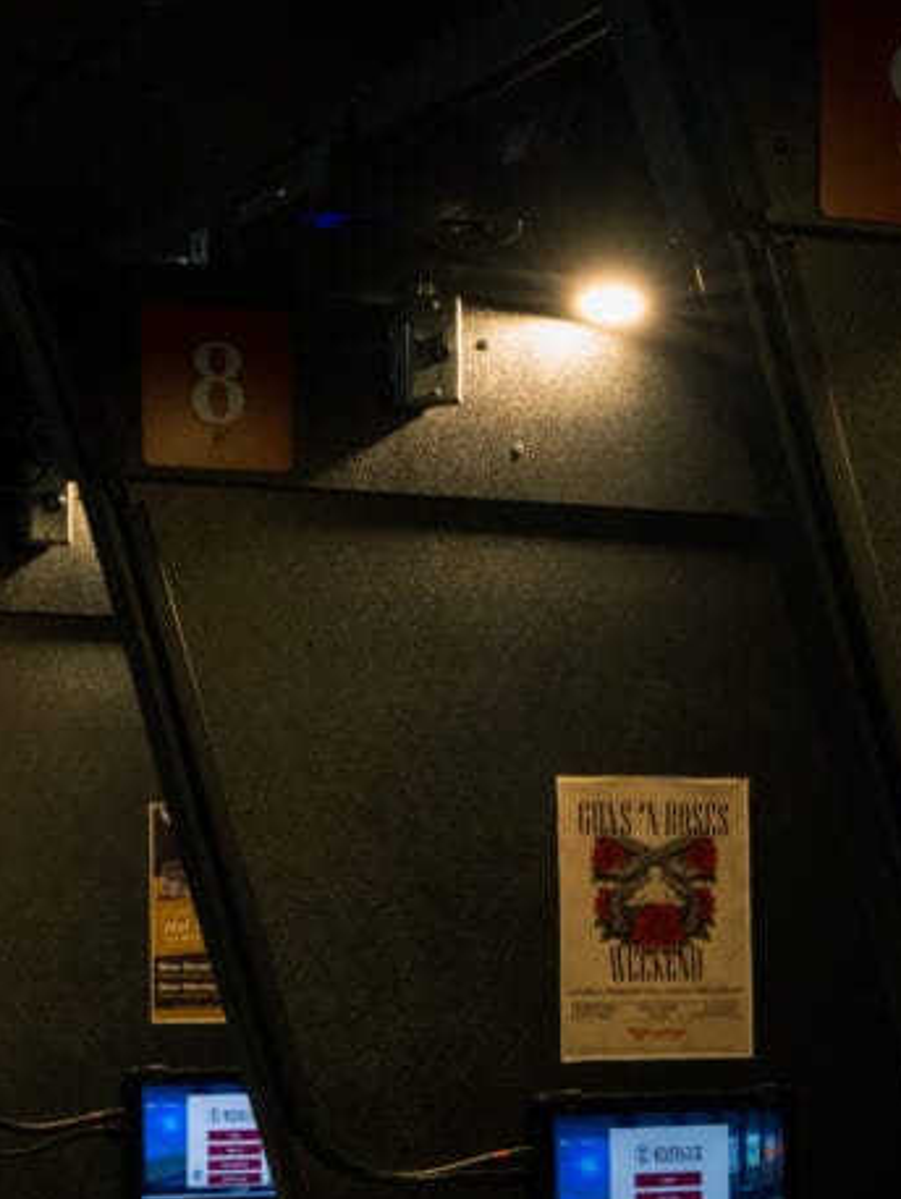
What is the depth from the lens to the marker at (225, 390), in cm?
335.9
